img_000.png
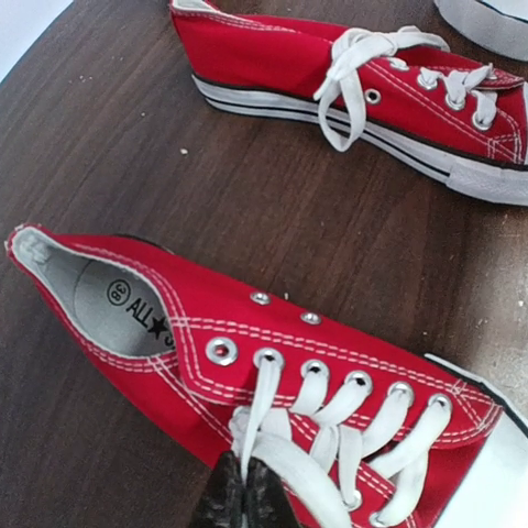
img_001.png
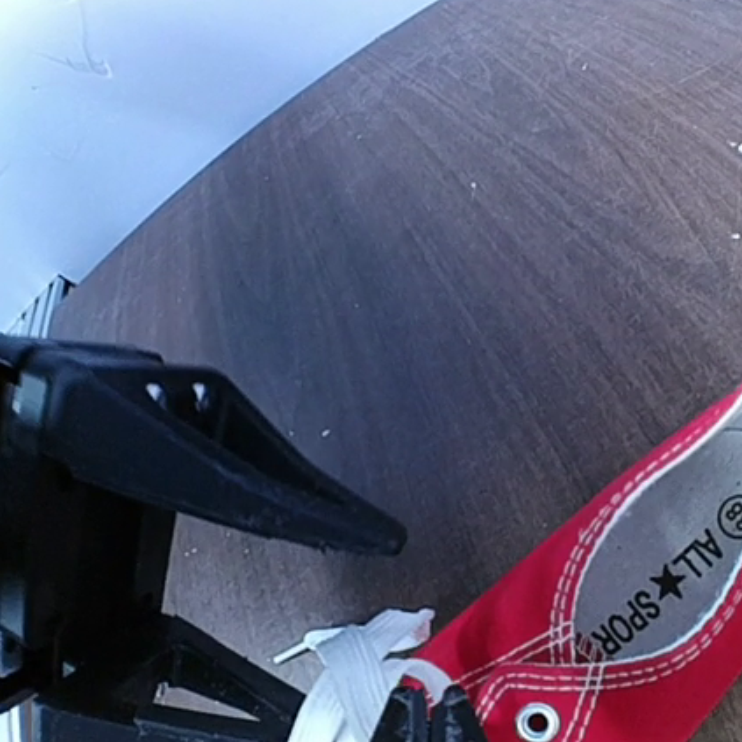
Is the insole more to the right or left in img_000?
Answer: Left
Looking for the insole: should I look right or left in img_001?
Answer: Right
